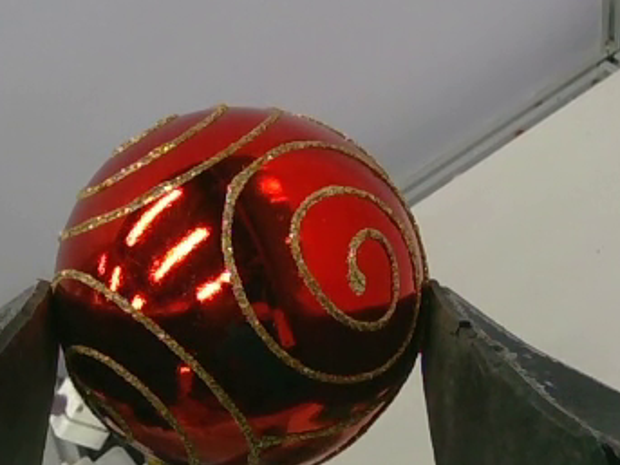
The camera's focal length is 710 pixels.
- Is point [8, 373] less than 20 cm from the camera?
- Yep
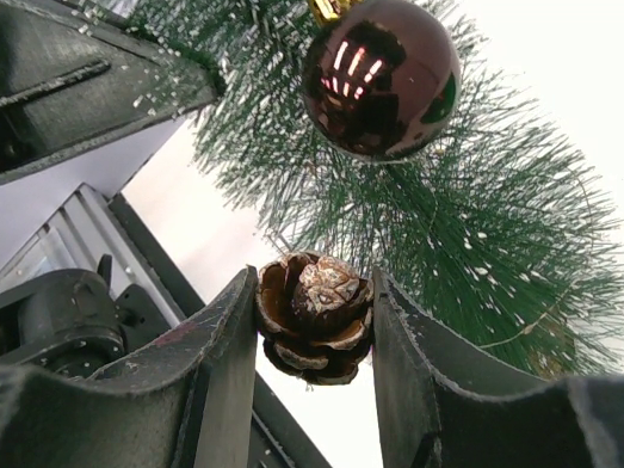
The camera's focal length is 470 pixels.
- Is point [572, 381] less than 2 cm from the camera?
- Nope
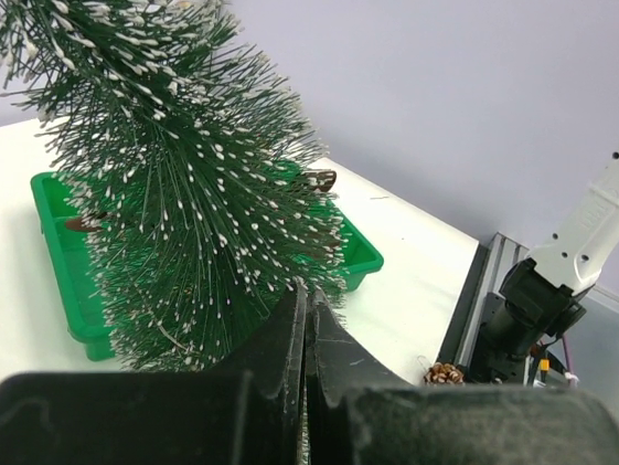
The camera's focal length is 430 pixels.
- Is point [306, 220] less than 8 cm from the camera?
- Nope
